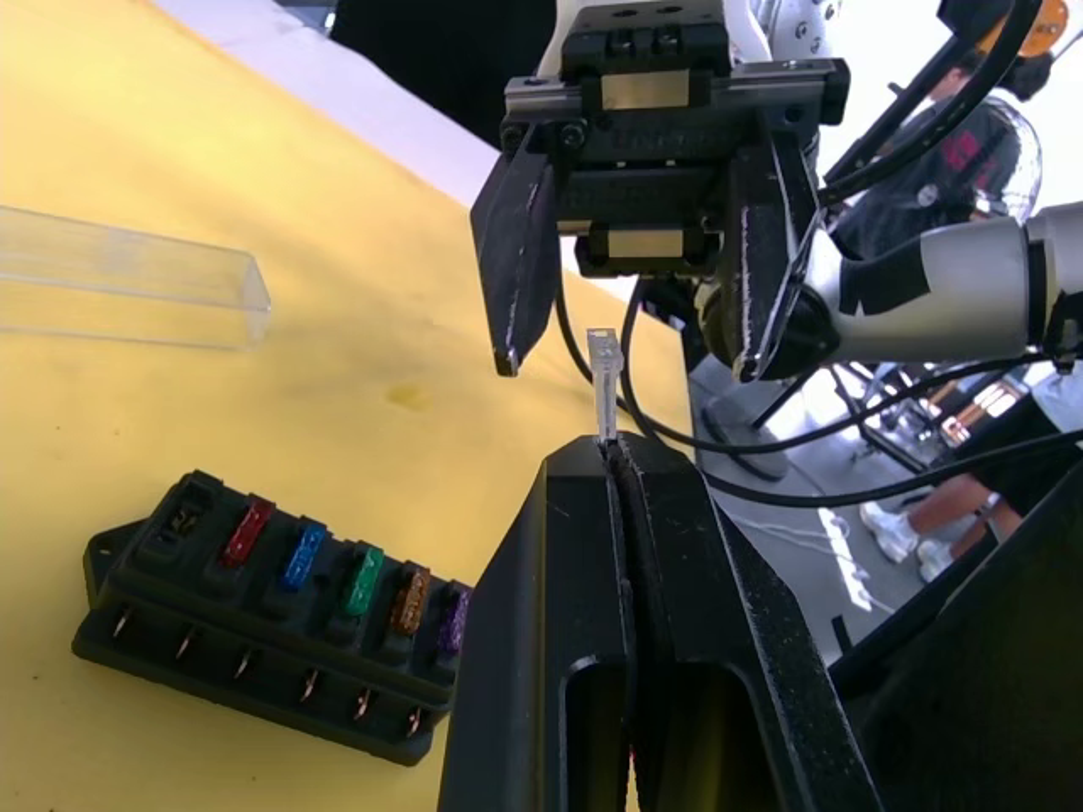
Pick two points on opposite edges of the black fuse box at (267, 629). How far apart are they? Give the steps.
Physical size ~ 5.0 cm
Edges: (240, 710), (304, 519)
Size in the image = sqrt((304 - 240)**2 + (710 - 519)**2) = 201 px
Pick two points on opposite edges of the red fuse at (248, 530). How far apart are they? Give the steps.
Physical size ~ 2.1 cm
Edges: (228, 568), (264, 501)
Size in the image = sqrt((264 - 228)**2 + (568 - 501)**2) = 76 px
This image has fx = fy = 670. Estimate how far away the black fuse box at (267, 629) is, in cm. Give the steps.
Distance from the camera = focal length * physical size / size in the image = 670 * 5.0 / 201 = 16.7 cm
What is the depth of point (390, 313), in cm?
34.0
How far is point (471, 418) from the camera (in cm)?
31.4
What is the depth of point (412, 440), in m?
0.281
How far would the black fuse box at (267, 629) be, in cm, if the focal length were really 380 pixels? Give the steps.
Distance from the camera = focal length * physical size / size in the image = 380 * 5.0 / 201 = 9.5 cm
